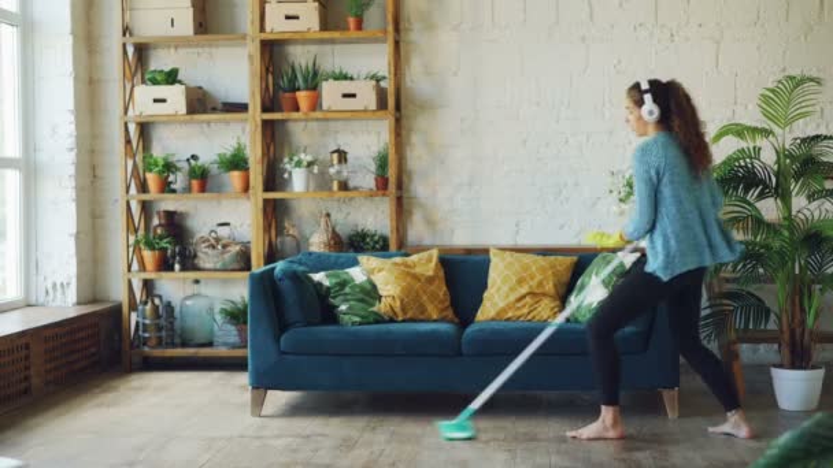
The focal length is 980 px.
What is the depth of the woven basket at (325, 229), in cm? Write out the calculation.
Endpoints: (326, 211), (326, 252)
Physical size ≈ 23.4 cm
Size in pixels = 252 - 211 = 41 px
Distance = focal length · physical size / size in pixels = 980 · 23.4 / 41 = 559.3 cm
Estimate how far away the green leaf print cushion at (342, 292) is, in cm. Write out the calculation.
Endpoints: (308, 274), (386, 319)
Physical size ≈ 43.4 cm
Size in pixels = √((386 - 308)² + (319 - 274)²) = 90 px
Distance = focal length · physical size / size in pixels = 980 · 43.4 / 90 = 472.6 cm
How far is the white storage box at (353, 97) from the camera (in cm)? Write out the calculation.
Endpoints: (320, 95), (385, 94)
Physical size ≈ 36.3 cm
Size in pixels = √((385 - 320)² + (95 - 94)²) = 65 px
Distance = focal length · physical size / size in pixels = 980 · 36.3 / 65 = 547.3 cm
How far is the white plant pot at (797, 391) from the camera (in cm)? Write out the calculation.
Endpoints: (770, 374), (825, 374)
Physical size ≈ 25.0 cm
Size in pixels = 825 - 770 = 55 px
Distance = focal length · physical size / size in pixels = 980 · 25.0 / 55 = 445.5 cm
